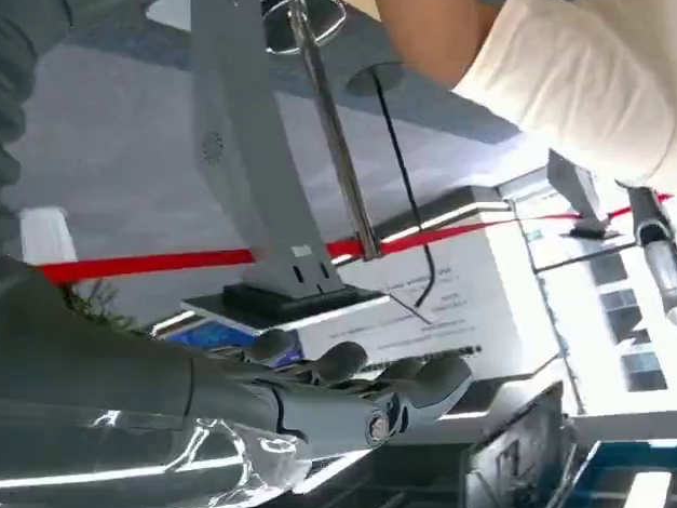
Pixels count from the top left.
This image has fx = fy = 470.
1. Of the two, point <145, 115> and the grey stand seen at <251, 169>, which is closest to the camera?
A. the grey stand seen at <251, 169>
B. point <145, 115>
A.
2. How far back from the lens is point <407, 118>?
A. 2.93 m
B. 1.99 m
A.
3. Depth estimate for point <379, 136>, please.
A. 1.34 m
B. 4.89 m
C. 3.18 m
D. 2.06 m
C.
4. Hey, which is nearer the camera, point <164, 78> or point <205, 211>?
A. point <205, 211>
B. point <164, 78>
B.
5. What's the z-distance of point <293, 278> from the camera?
A. 0.42 m
B. 0.25 m
C. 1.19 m
D. 0.70 m
C.
6. is point <623, 382> closer than 10 m to the camera
A. Yes
B. No
A.
